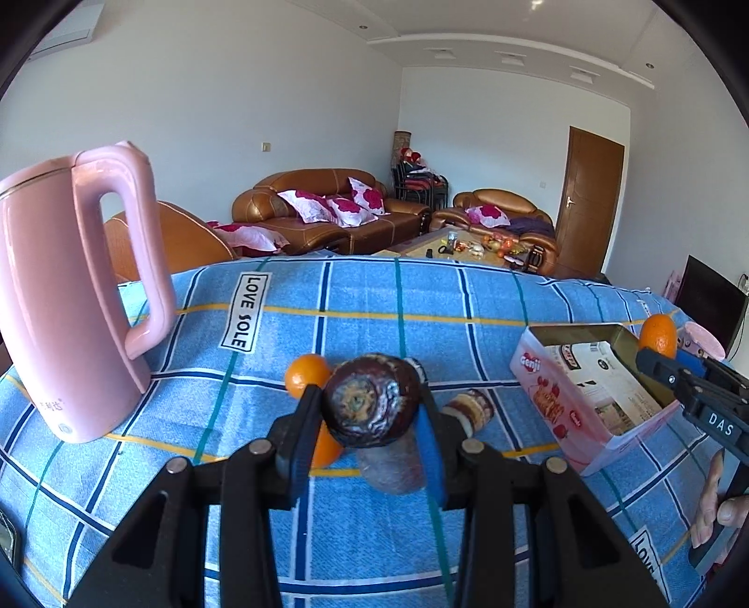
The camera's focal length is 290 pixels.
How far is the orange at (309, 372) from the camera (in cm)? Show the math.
True size ≈ 3.7 cm
Opposite edges: (285, 384), (326, 364)
Size in pixels = √((326 - 285)² + (384 - 364)²) = 46 px
Depth = focal length × true size / size in pixels = 290 × 3.7 / 46 = 23.3 cm
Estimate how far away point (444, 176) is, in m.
3.862
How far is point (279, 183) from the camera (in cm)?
223.0
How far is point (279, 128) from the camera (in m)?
2.205
